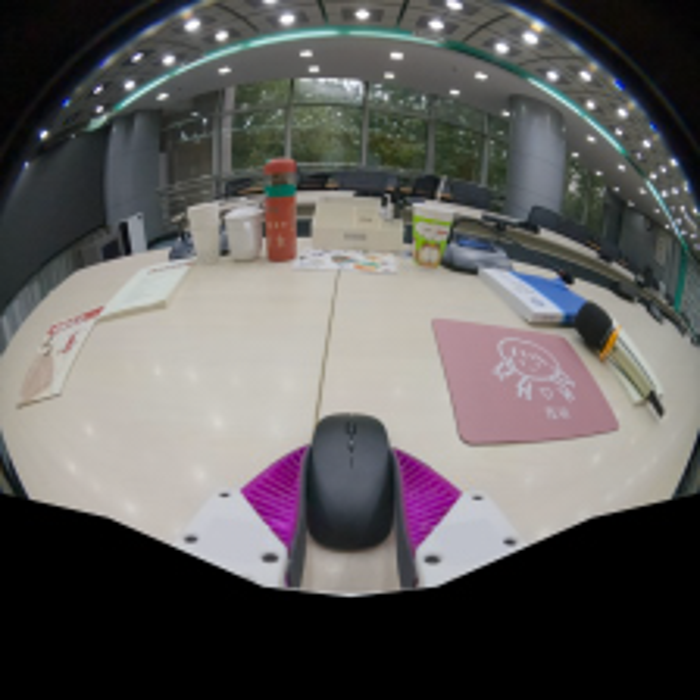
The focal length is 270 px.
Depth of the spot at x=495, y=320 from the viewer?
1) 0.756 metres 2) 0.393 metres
2) 0.393 metres
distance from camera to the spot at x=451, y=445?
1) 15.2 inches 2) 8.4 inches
2) 8.4 inches
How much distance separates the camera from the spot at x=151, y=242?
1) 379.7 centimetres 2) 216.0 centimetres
1) 379.7 centimetres
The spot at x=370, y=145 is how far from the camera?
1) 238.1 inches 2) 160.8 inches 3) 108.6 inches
2) 160.8 inches
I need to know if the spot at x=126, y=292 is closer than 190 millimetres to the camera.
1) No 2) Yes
1) No
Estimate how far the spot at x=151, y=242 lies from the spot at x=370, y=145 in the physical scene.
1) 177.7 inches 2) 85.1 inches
1) 177.7 inches
